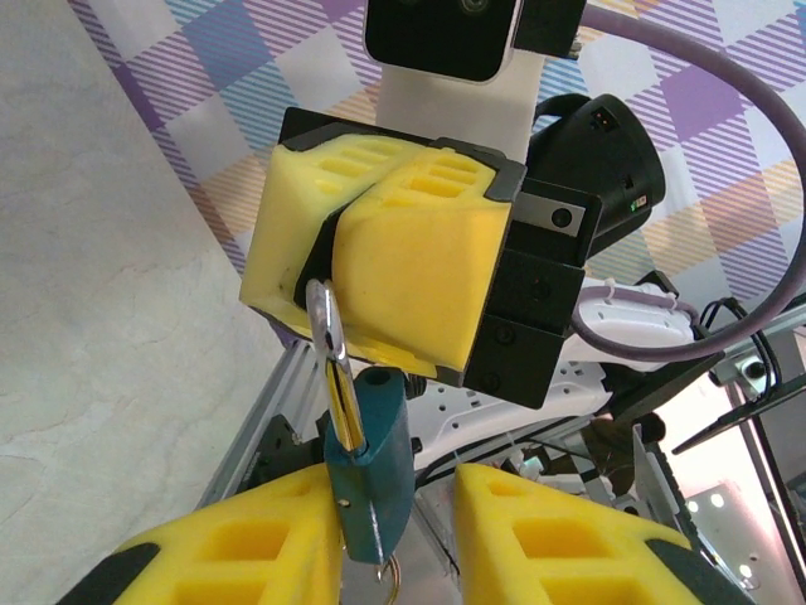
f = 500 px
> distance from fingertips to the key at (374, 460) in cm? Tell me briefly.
roughly 1.7 cm
